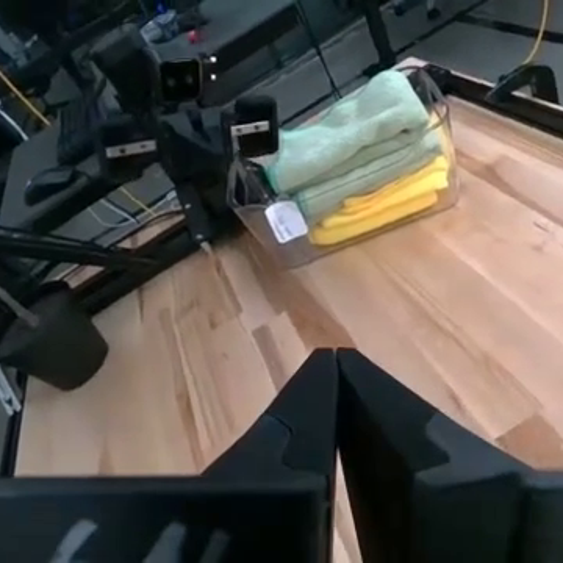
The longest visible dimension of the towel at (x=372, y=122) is 0.178m.
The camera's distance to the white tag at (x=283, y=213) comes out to 0.561m.
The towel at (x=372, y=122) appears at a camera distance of 0.539m.
